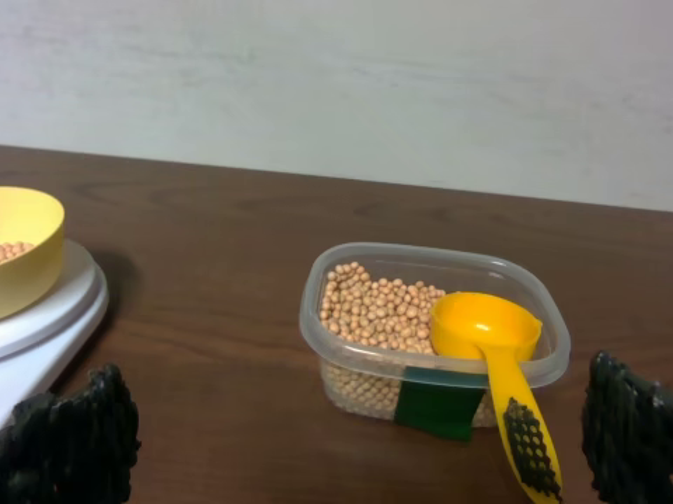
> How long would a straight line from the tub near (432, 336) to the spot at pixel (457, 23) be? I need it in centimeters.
about 40.9 centimeters
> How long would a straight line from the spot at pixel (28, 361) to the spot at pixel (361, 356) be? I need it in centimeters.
about 20.8 centimeters
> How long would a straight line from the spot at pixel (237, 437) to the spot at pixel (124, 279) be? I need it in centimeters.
about 19.7 centimeters
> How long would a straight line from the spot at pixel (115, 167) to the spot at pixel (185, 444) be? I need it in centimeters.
about 44.9 centimeters
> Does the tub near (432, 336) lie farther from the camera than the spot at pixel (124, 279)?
no
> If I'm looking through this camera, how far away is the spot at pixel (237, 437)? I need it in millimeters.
about 277 millimeters
